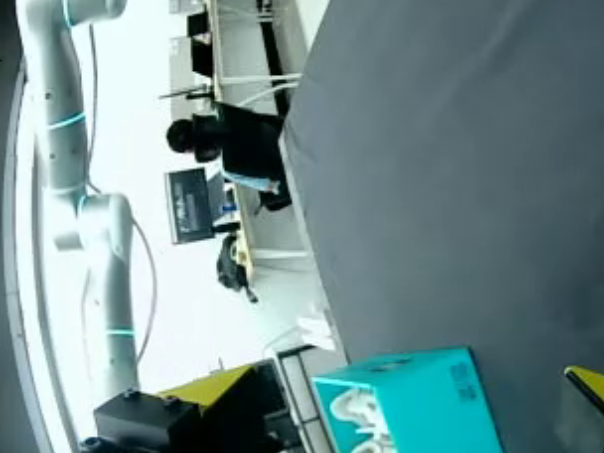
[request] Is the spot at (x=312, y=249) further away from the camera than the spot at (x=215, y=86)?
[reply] no
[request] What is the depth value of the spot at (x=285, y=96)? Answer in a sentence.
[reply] It's 377.8 cm away.
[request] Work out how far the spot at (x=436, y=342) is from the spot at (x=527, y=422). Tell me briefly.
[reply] Approximately 19.3 cm.
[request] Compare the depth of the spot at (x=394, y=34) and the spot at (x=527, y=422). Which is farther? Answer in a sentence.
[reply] The spot at (x=394, y=34) is more distant.
